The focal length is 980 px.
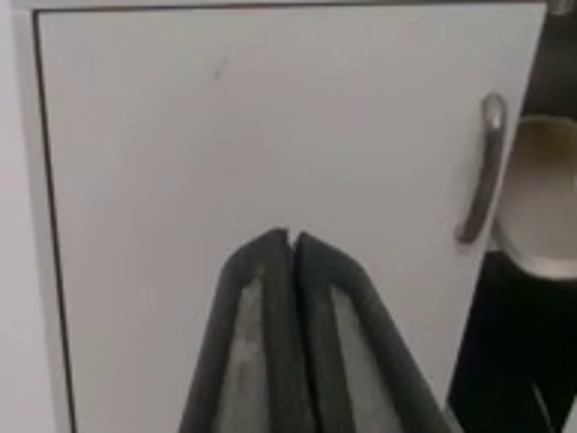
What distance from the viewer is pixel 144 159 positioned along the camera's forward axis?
452 mm

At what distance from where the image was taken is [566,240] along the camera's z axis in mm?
610

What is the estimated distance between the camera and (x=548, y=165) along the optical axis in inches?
25.95

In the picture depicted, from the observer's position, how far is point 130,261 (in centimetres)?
48.2

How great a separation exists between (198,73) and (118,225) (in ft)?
0.284

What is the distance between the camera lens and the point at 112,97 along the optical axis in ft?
1.408

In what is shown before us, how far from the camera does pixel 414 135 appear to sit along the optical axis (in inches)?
18.96

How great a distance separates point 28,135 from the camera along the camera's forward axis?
424 millimetres

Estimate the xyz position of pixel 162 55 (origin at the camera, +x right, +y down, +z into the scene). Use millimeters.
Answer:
(-55, -69, 425)

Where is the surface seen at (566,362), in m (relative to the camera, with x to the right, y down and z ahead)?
(0.224, 0.121, 0.806)

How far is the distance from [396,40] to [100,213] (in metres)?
0.158

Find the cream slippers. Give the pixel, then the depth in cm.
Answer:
[572, 201], 64.1 cm

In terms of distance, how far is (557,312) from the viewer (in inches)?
32.66
